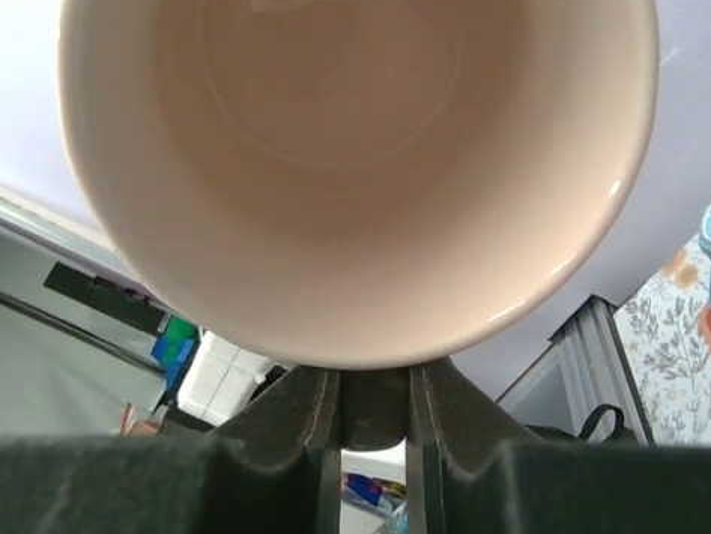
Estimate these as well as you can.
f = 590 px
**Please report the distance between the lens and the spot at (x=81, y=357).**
around 2.955 meters

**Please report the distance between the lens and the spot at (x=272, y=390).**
around 0.098 meters

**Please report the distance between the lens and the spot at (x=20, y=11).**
around 0.673 meters

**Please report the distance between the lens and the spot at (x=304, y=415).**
around 0.086 meters

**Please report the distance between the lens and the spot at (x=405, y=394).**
around 0.118 meters

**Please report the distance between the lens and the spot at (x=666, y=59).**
around 0.591 meters

